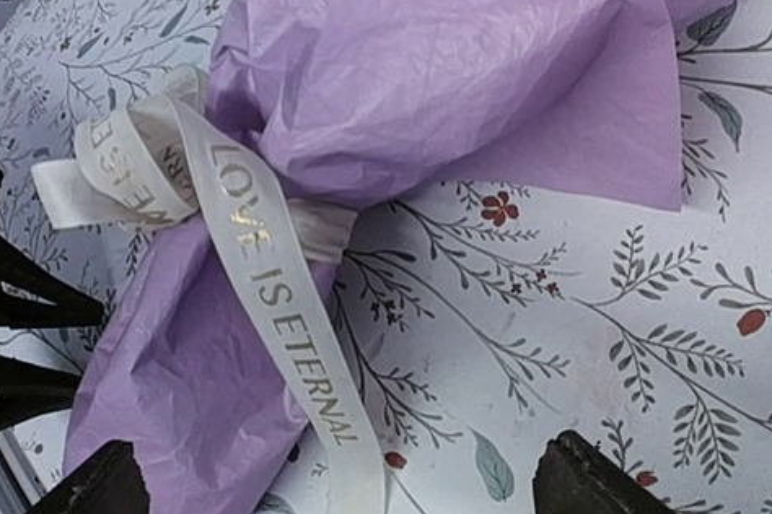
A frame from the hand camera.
Camera frame vertical offset sign from the tool axis for the cream ribbon ... up
